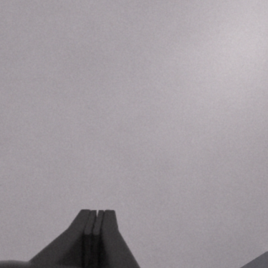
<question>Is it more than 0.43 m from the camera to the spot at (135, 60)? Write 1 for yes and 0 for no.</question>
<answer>0</answer>
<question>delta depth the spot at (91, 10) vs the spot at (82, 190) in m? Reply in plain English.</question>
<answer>About 0.061 m further away.</answer>
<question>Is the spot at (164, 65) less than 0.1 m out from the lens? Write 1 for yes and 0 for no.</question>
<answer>0</answer>
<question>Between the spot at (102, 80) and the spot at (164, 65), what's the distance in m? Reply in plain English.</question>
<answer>0.046 m</answer>
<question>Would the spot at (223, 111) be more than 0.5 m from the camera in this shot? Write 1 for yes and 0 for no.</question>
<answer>0</answer>
